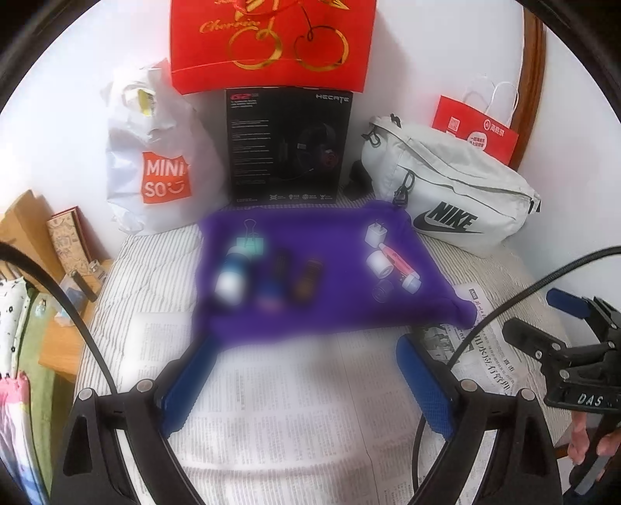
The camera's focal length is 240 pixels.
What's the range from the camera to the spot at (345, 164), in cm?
50.4 centimetres
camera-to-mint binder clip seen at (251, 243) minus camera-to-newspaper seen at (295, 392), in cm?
12.1 centimetres
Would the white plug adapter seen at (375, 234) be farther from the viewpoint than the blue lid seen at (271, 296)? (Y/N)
Y
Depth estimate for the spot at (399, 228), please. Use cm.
39.4 centimetres
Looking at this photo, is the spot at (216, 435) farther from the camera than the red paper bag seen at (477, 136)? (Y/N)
N
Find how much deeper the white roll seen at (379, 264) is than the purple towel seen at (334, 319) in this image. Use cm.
6.8 centimetres
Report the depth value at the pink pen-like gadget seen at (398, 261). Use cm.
35.0 centimetres
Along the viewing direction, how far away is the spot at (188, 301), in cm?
29.4 centimetres
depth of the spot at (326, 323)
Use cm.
26.1 centimetres
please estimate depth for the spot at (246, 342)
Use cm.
25.7 centimetres
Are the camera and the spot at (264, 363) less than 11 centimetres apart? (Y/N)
N
